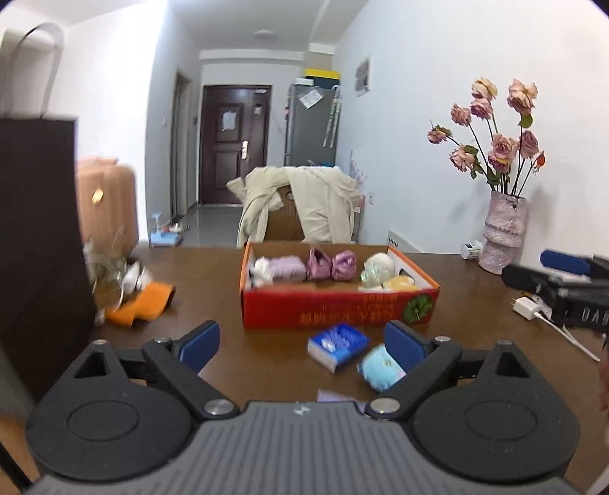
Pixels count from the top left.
(1) The spot at pixel column 83, row 176: more than 40 inches from the lens or not?
Solution: No.
(2) Distance to the coat-draped chair at column 301, row 209 exceeds distance to the blue tissue pack at column 337, row 345 by how much? Report lengths in inches.
Solution: It's 33.6 inches farther away.
(3) Tell me the distance from the viewpoint to the light blue plush at column 380, row 366. Report lengths in inches.
Solution: Roughly 11.9 inches from the viewpoint.
(4) Of the shimmery ball at column 371, row 277 and the spot at pixel column 178, row 85, which lies nearer to the camera?
Solution: That would be the shimmery ball at column 371, row 277.
(5) In this picture, how far from the camera is the white charger at column 530, row 305? Report lengths in inches.
Solution: The white charger at column 530, row 305 sits about 17.9 inches away.
